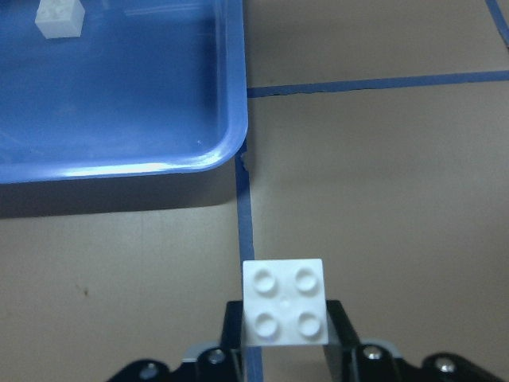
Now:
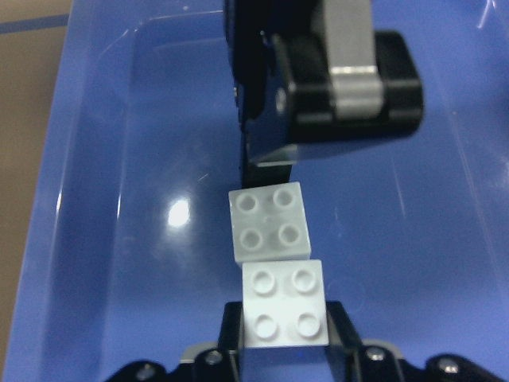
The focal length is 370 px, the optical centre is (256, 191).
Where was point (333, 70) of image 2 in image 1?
moved
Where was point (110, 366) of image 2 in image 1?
out of view
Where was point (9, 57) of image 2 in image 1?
out of view
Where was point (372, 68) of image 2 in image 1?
moved
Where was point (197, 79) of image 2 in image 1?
out of view
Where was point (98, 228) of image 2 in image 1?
out of view
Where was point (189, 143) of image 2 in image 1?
out of view
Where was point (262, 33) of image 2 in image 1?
out of view
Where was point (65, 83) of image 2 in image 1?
out of view
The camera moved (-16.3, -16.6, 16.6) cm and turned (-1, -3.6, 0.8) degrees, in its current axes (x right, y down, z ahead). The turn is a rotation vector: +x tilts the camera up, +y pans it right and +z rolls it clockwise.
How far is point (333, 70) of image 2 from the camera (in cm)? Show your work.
In image 1: it moved, so can't triangulate
Depth ≈ 6.5 cm
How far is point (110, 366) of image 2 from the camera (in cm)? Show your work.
In image 1: out of view, so can't triangulate
Depth ≈ 16.0 cm
